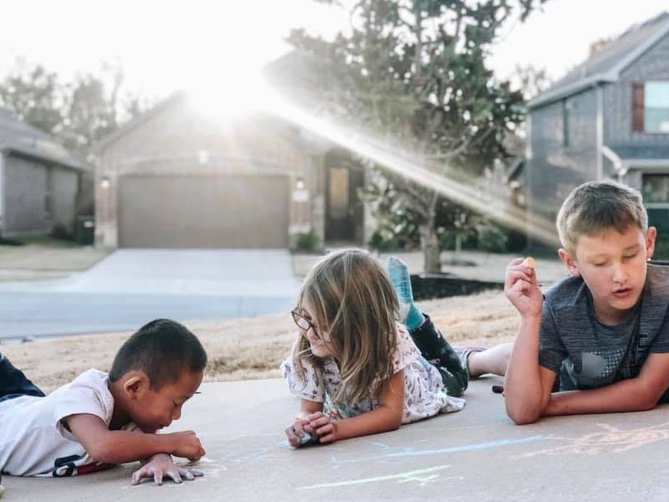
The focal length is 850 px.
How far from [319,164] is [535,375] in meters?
25.6

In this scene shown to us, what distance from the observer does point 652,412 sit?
328 cm

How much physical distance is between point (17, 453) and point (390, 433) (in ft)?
4.66

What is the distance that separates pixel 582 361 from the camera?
332 cm

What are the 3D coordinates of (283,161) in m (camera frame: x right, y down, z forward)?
(-1.57, -2.75, 26.01)

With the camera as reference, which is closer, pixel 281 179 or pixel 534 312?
pixel 534 312

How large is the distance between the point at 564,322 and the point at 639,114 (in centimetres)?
2112

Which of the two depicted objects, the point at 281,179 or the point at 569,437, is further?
the point at 281,179

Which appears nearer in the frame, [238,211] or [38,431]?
[38,431]

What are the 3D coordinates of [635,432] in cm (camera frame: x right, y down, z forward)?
(106, 64, 300)

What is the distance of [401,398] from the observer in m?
3.44

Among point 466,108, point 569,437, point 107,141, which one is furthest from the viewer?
point 107,141

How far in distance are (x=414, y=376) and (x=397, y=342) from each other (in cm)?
50

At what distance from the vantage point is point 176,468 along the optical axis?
116 inches

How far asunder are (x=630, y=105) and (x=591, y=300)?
21.0 metres

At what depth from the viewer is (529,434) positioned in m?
3.13

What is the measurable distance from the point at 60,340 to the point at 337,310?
231 inches

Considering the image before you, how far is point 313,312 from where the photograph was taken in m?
3.20

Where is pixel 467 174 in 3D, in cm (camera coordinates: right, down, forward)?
(238, -136, 1515)

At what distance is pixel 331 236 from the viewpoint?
29.9 metres

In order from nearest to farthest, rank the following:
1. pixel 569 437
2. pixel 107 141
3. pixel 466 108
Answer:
pixel 569 437 → pixel 466 108 → pixel 107 141

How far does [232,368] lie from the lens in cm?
637

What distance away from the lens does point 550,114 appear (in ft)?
86.9
